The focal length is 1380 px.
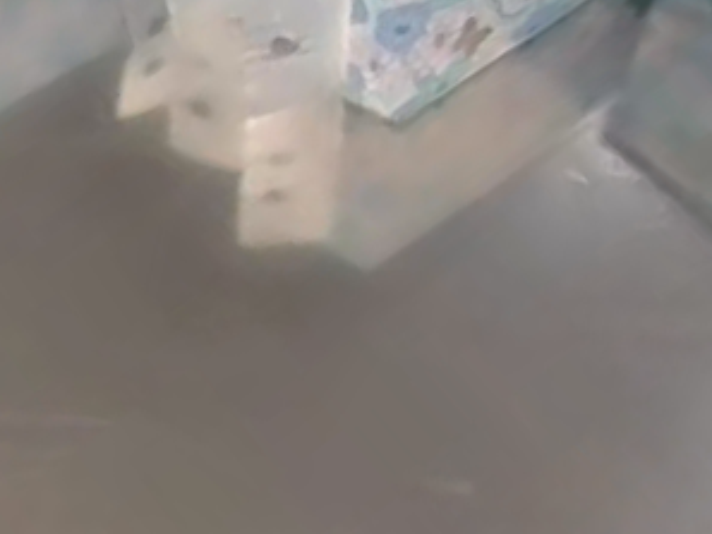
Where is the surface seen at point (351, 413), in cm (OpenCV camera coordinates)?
(-0.4, 8.0, 77.9)

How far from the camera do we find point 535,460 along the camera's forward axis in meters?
0.754

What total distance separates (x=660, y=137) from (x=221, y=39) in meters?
0.339

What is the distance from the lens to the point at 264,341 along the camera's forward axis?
2.622 ft

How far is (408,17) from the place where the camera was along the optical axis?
845 millimetres

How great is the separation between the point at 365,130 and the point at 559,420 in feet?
0.837

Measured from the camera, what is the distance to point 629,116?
1073 millimetres

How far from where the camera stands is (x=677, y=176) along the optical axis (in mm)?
1073

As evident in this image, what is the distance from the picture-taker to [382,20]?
84.7cm

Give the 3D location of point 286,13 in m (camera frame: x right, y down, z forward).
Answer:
(-0.045, -0.167, 0.901)

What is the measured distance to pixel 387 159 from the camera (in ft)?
3.073

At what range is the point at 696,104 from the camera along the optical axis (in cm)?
102.7

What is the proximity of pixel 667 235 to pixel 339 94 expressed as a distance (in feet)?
0.734

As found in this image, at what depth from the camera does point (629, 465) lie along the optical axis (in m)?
0.744

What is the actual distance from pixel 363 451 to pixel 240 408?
0.236 ft

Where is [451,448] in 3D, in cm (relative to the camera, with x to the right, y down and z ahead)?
(5.0, 9.6, 76.1)

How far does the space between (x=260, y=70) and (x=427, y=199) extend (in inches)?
5.87
